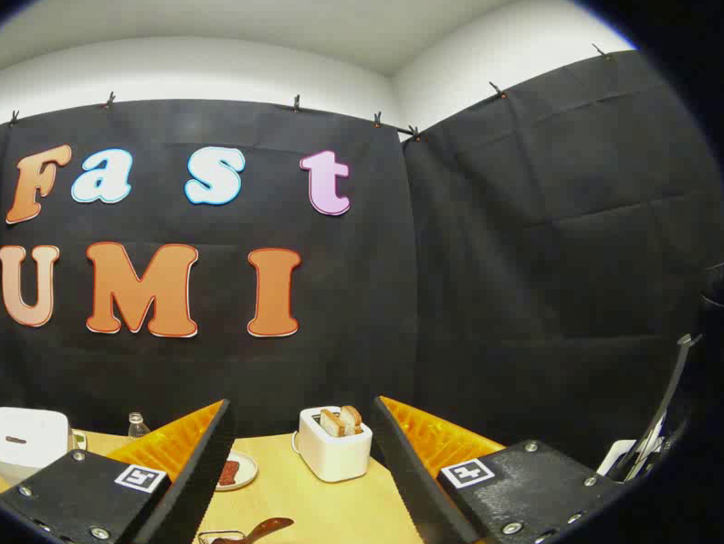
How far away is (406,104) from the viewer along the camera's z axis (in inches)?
65.13

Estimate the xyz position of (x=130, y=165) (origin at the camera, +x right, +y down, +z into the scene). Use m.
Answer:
(-0.730, -0.409, 0.678)

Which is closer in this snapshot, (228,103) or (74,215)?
(74,215)

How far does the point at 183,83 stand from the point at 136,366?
4.410 ft

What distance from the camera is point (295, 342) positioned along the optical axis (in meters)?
0.918

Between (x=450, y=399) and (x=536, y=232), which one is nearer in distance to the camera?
(x=536, y=232)

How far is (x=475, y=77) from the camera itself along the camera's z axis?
1.200m

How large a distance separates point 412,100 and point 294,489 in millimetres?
2198

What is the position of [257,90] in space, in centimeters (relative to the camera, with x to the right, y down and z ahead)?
(-46.0, -103.0, 113.1)

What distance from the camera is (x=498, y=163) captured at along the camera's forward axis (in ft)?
2.944

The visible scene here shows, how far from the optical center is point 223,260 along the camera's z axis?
32.30 inches

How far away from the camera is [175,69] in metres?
0.854

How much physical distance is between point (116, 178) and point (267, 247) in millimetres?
586

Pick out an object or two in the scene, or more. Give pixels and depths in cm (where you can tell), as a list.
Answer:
- toaster (335, 443): 51.8 cm
- wooden spoon (251, 538)
- wooden worktop (342, 523)

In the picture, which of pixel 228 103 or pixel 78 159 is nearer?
pixel 78 159

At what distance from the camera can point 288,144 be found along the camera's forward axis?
973 millimetres

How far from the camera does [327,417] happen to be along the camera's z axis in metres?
0.600

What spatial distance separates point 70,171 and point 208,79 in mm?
818
